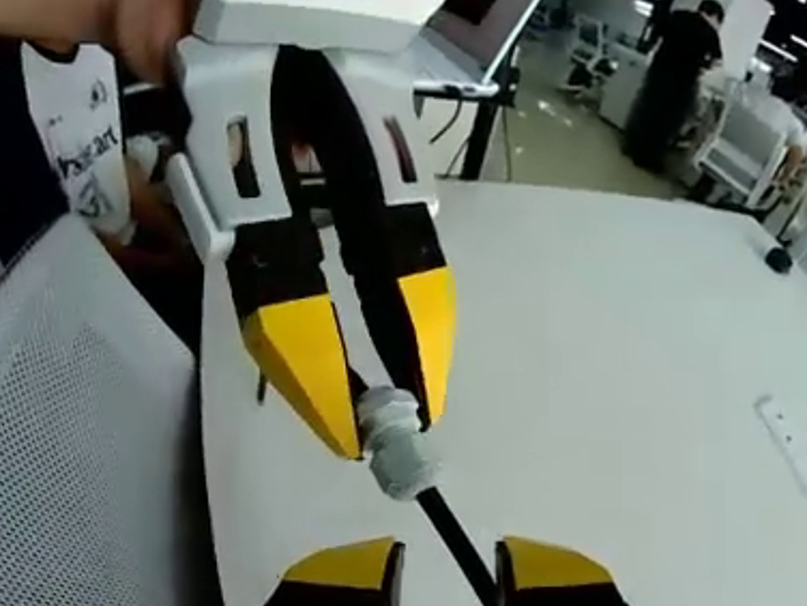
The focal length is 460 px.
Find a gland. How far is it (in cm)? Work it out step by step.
Position in the image: (398, 443)
Endpoints: (374, 388), (416, 496)
Size in the image = √((416 − 374)² + (496 − 388)²) = 116 px
Real size ≈ 3.3 cm
Distance = focal length × real size / size in the image = 460 × 3.3 / 116 = 13.1 cm
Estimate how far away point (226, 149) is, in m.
0.111
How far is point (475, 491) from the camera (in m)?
0.321
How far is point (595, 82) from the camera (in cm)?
395.2
